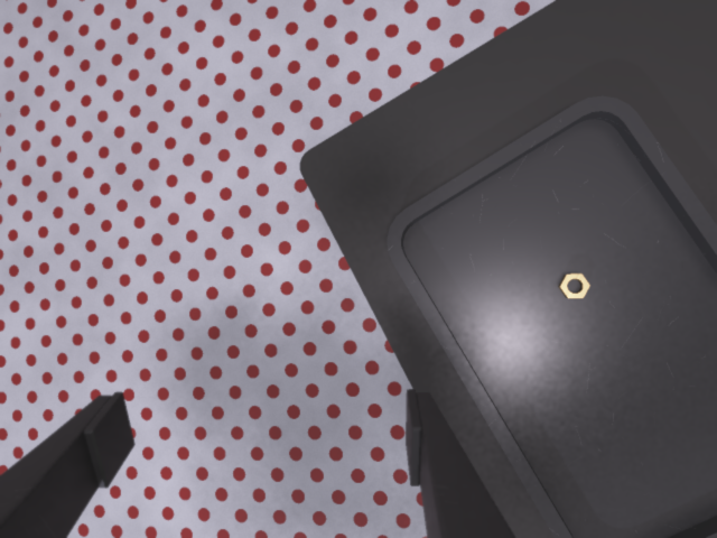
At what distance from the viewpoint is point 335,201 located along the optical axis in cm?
29.7

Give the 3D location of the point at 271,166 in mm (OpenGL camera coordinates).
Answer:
(-55, 65, -307)

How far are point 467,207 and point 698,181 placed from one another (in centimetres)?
12.1

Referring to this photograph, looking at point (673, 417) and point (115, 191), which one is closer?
point (673, 417)

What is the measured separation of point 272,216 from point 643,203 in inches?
8.36

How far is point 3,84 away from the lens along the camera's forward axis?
1.155ft

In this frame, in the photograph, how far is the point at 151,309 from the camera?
32.0 centimetres

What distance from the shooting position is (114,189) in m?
0.330

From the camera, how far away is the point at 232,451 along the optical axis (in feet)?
1.000

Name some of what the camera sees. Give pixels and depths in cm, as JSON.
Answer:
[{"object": "nut", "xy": [579, 291], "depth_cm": 25.9}]

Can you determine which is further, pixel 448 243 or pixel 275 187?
pixel 275 187

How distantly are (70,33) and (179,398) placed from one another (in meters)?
0.268

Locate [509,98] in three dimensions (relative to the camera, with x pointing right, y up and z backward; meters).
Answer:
(0.087, 0.099, -0.279)

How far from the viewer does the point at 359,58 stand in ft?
0.979

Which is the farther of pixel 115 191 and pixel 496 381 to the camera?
pixel 115 191

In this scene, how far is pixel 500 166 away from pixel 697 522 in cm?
21.1

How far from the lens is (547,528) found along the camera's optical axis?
10.45 inches

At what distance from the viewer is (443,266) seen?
11.01 inches
